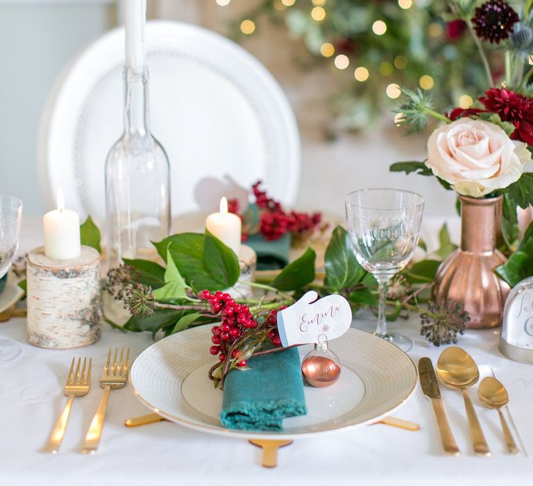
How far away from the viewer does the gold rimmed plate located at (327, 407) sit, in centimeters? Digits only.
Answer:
102.6
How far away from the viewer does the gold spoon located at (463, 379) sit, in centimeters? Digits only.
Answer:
108.9
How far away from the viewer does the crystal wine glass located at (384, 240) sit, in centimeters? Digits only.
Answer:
112.1
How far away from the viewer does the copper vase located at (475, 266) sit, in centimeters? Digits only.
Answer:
122.2
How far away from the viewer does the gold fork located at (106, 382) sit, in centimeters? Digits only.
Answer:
107.5
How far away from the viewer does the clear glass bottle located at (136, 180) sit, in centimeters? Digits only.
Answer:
131.4
